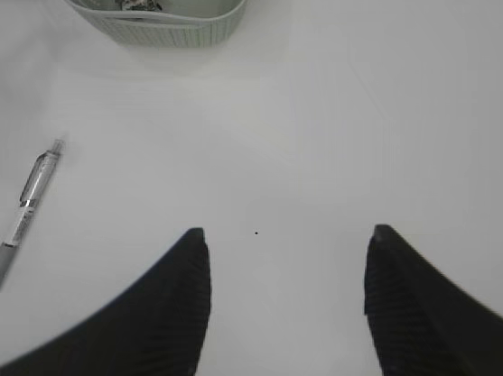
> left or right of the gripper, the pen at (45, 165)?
left
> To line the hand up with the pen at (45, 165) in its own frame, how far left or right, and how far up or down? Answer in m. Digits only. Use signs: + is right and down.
-0.210, 0.107
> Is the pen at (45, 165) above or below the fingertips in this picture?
above
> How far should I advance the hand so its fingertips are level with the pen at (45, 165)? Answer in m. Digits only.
0.260
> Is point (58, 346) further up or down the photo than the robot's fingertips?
down
